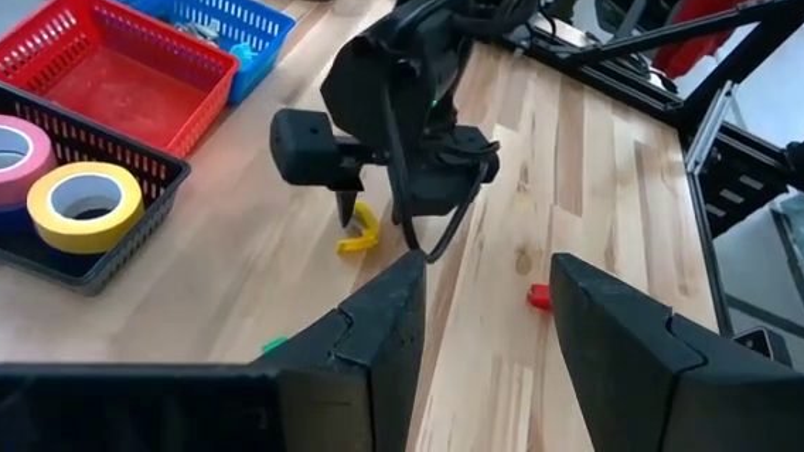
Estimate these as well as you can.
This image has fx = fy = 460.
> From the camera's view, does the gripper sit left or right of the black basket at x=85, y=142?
right
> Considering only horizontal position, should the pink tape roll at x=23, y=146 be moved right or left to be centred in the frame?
right
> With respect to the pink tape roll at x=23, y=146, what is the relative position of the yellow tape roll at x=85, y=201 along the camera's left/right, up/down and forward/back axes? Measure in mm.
right 42 millimeters; down 38 millimeters; forward 1 millimeter
